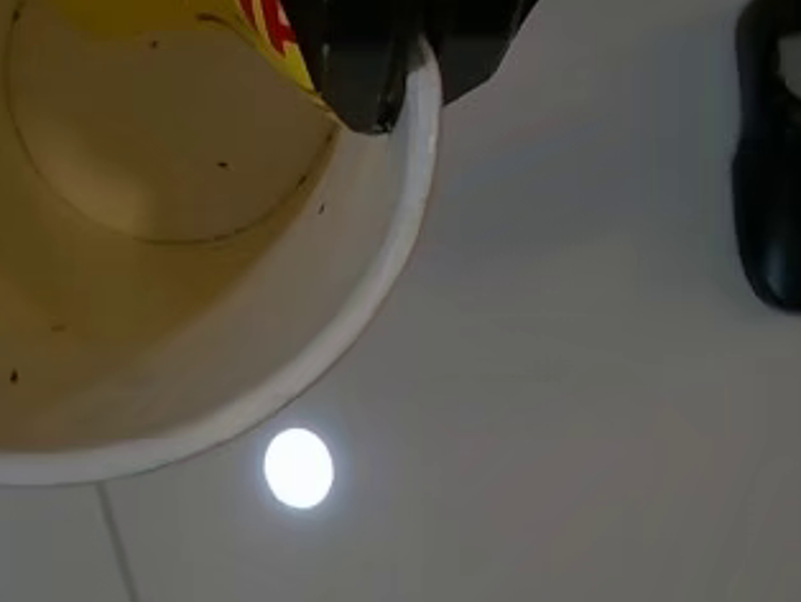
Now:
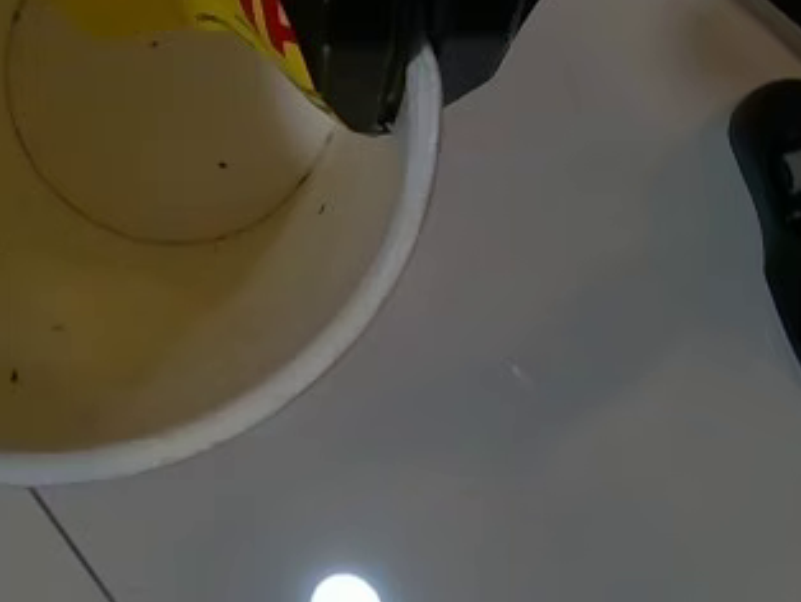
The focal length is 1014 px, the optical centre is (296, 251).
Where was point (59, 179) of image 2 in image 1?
moved
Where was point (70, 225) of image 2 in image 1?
moved
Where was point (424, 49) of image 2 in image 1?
on the gripper
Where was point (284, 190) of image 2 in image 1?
moved
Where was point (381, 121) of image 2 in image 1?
on the gripper
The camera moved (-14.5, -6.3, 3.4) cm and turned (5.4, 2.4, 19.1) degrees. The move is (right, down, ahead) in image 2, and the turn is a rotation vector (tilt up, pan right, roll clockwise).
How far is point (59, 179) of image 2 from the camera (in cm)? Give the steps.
Match in image 1: it moved, so can't triangulate
Estimated depth: about 17.4 cm
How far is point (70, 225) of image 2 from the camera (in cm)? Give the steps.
Match in image 1: it moved, so can't triangulate
Estimated depth: about 16.7 cm
